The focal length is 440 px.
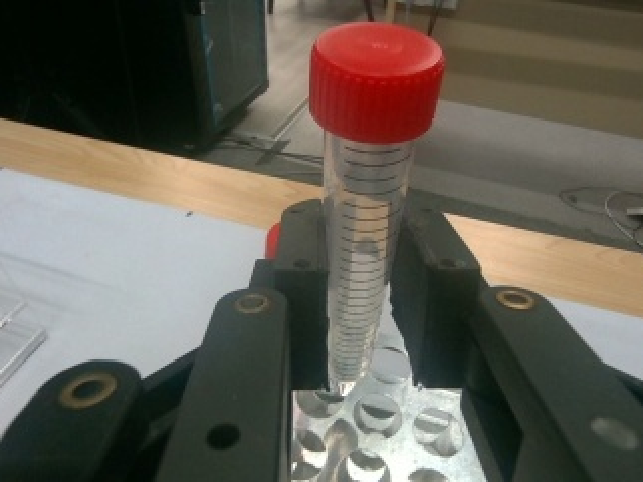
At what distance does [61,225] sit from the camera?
352 millimetres

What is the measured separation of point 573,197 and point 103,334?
174.6 cm

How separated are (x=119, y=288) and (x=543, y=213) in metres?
1.54

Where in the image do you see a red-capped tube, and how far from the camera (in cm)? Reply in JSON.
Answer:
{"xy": [368, 191], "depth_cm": 6.9}

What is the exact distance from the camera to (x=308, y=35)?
2902 millimetres

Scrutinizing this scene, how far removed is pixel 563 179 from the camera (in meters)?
1.72

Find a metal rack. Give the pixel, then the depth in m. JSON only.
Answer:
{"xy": [372, 428], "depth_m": 0.162}

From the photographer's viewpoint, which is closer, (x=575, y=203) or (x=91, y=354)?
(x=91, y=354)

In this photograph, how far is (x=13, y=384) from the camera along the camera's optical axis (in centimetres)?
25.0

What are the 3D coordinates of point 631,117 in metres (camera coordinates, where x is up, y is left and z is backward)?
(0.361, -0.905, -1.251)

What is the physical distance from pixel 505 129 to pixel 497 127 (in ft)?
0.13

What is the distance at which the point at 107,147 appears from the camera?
48.4 cm

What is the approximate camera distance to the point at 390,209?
0.07m

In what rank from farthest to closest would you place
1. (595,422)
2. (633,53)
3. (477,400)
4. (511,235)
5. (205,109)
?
(205,109)
(633,53)
(511,235)
(477,400)
(595,422)

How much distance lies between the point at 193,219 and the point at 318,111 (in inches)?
12.54

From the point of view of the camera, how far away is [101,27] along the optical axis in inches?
48.12

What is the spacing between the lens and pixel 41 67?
1.30 m

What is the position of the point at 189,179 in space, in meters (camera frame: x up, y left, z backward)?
(0.062, 0.132, -0.442)

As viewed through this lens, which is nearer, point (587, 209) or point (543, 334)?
point (543, 334)
